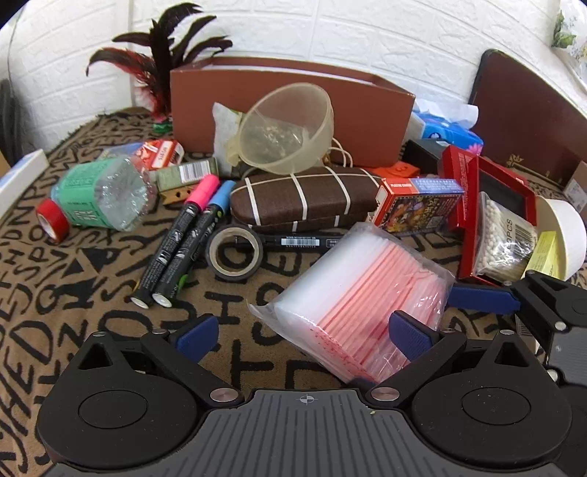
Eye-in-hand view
Estimate the distance between the camera and the surface at 119,398. Use inches. Leave out the unit.
2.0
Distance from the surface at 119,398 to the surface at 471,271, in inches? Leave out the unit.
9.7
Looking at this photo, what's the depth of the surface at 471,271, in inches? Leave out the unit.
8.1
